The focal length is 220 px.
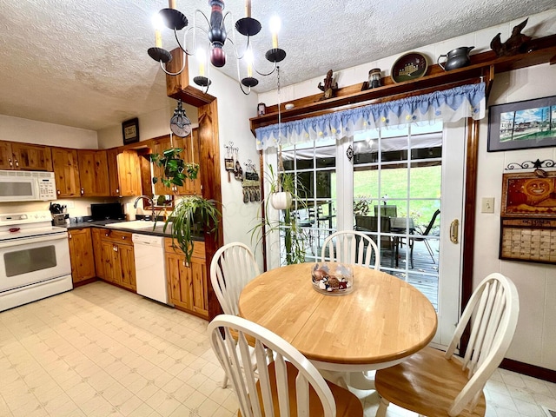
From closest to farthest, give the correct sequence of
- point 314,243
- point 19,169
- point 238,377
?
point 238,377 < point 314,243 < point 19,169

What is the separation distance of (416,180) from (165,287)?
112 inches

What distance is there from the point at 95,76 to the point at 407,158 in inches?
116

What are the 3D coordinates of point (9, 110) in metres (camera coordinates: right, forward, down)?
(-3.44, 2.87, -1.25)

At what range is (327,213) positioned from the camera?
7.84 feet

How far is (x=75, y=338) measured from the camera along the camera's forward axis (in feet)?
7.10

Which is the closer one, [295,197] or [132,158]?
[295,197]

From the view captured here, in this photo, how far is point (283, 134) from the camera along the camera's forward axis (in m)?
2.37

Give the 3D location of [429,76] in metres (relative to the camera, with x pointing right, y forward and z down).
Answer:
(1.13, 1.67, -0.98)

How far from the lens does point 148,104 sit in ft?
9.25

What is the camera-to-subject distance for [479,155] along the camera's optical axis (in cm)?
170

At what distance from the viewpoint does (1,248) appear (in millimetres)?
2623

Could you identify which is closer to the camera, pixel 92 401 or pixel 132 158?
pixel 92 401

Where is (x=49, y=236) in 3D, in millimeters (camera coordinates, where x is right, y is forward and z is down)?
(-3033, 2971, 374)

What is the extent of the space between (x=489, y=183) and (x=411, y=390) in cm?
158

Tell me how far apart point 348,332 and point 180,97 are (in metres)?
2.11

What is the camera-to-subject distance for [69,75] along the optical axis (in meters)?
2.08

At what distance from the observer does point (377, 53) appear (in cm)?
191

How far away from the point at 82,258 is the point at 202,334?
251 cm

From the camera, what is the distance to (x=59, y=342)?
2.11 meters

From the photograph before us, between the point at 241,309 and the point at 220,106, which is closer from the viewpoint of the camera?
the point at 241,309

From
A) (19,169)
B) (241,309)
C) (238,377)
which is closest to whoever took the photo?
(238,377)

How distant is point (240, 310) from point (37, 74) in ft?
9.24
